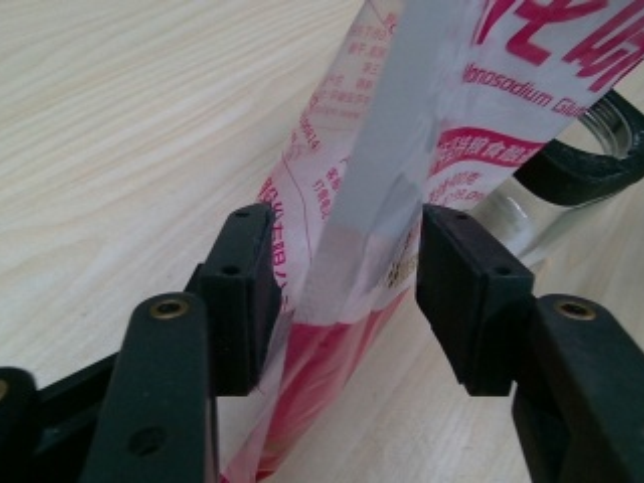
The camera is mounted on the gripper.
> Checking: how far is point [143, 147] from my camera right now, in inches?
I'd say 8.5 in.
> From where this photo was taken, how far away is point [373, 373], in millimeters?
Point [373, 373] sits about 178 mm away.
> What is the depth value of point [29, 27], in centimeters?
Roughly 24.9 cm.
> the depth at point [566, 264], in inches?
Point [566, 264] sits about 9.5 in away.
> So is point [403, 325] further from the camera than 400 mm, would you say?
Nope.
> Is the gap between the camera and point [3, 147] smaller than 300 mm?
Yep.
